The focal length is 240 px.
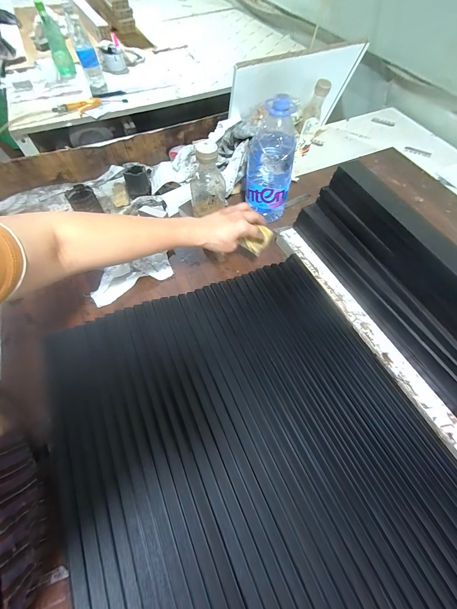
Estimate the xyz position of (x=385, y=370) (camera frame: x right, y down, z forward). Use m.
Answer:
(0.271, 0.115, 0.414)

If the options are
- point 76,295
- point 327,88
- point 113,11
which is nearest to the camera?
point 76,295

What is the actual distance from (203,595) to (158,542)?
3.02 inches

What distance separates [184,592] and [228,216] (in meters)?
0.516

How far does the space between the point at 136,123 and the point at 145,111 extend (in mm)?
62

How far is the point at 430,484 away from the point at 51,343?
64.7 cm

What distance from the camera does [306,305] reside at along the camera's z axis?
468 mm

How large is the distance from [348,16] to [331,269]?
1065 millimetres

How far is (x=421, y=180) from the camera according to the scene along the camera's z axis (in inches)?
26.90

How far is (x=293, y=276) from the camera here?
0.498 meters

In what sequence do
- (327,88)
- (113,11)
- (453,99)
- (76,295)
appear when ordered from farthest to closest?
(113,11)
(453,99)
(327,88)
(76,295)

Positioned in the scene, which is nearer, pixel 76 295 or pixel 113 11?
pixel 76 295

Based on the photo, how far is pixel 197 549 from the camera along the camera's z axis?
0.999 feet

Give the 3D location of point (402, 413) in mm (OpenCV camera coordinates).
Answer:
(281, 176, 385)

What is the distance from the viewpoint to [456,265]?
0.314m

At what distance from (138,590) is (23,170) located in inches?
35.10

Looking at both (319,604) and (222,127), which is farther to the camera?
(222,127)

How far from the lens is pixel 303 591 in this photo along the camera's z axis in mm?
294

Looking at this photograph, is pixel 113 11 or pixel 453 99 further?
pixel 113 11

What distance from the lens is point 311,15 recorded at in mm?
1117

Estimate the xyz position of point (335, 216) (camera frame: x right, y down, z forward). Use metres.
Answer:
(0.204, -0.168, 0.457)

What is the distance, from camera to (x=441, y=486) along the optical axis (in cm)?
33.8

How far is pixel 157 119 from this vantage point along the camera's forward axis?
0.993 meters
